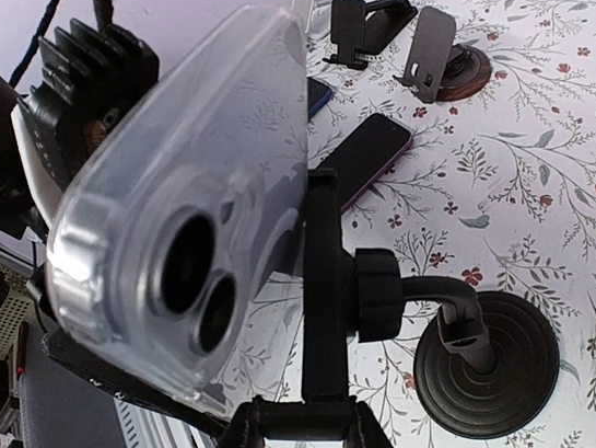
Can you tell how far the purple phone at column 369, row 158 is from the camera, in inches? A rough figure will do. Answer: 15 inches
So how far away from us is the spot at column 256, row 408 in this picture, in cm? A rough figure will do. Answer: 8 centimeters
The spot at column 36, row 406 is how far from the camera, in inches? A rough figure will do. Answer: 22 inches
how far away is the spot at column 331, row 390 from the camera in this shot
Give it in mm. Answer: 83 millimeters
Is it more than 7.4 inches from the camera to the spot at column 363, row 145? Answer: yep
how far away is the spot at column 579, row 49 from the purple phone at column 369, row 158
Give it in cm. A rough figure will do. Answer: 28 centimeters
